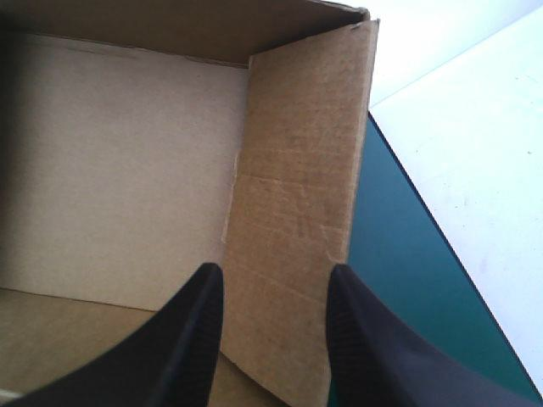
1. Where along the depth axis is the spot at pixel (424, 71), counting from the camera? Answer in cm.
35.4 centimetres
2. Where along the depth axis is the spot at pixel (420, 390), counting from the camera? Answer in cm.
6.4 centimetres
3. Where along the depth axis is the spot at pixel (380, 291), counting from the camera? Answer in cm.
28.1 centimetres
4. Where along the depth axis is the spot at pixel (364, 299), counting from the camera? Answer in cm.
9.7 centimetres
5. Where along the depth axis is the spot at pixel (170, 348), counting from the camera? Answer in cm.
7.6 centimetres
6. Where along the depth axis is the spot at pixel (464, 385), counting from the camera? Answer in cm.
6.6 centimetres
